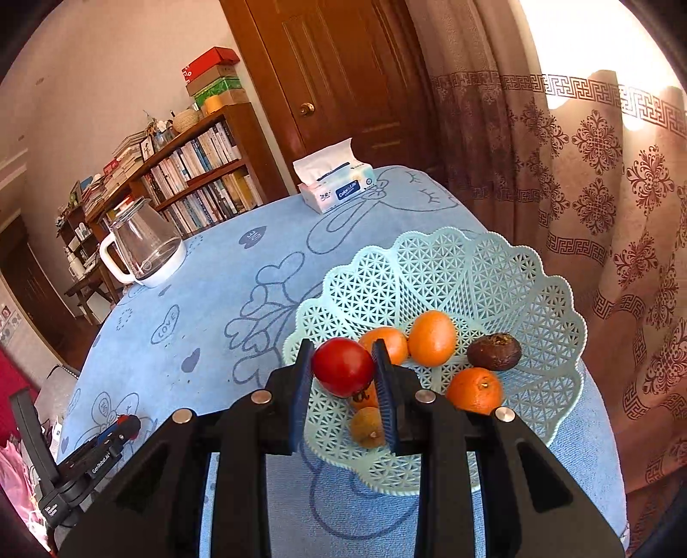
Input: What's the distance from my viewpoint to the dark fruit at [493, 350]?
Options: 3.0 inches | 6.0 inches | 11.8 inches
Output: 6.0 inches
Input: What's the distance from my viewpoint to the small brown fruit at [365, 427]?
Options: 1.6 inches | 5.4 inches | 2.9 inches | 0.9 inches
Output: 5.4 inches
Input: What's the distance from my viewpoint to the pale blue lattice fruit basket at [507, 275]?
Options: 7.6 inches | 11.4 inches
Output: 7.6 inches
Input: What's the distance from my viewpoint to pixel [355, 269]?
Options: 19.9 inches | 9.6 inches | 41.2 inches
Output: 9.6 inches
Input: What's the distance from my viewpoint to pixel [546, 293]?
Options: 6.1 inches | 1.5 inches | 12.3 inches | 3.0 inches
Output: 6.1 inches
